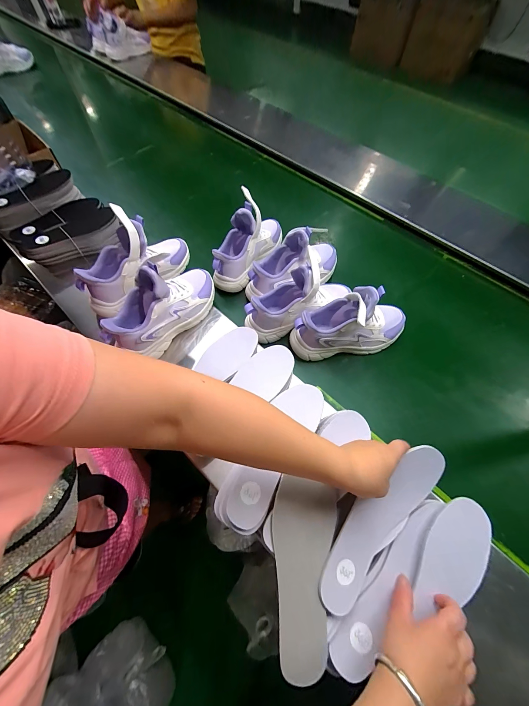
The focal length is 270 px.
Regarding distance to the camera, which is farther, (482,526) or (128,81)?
(128,81)

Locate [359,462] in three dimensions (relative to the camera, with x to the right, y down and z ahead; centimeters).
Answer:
(10.2, 11.8, 28.9)

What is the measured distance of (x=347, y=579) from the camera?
0.324 metres

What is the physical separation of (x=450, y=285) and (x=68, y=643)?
4.944 ft

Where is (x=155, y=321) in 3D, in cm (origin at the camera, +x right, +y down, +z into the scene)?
(-20.1, -5.8, 49.3)

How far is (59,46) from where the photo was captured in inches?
51.73

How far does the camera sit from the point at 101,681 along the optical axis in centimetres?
74.3

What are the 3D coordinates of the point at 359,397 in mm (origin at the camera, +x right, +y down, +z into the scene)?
(187, 87, 529)

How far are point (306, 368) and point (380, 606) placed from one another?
369 millimetres

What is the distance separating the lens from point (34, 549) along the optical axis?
19.0cm

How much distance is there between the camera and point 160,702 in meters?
0.783

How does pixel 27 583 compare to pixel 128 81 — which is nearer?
pixel 27 583

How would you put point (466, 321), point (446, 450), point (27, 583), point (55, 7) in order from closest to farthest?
point (27, 583)
point (446, 450)
point (466, 321)
point (55, 7)

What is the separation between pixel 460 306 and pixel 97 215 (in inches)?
35.56

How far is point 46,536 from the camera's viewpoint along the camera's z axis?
19.6 centimetres

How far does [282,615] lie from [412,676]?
0.136m

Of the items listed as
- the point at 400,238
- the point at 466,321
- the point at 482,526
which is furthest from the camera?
the point at 400,238

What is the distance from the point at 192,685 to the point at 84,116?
2.484 metres

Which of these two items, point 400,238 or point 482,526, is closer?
point 482,526

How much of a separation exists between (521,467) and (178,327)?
2.477ft

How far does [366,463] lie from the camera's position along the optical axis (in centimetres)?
29.3

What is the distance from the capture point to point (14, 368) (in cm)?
14.3

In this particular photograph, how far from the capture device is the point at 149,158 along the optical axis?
37.95 inches
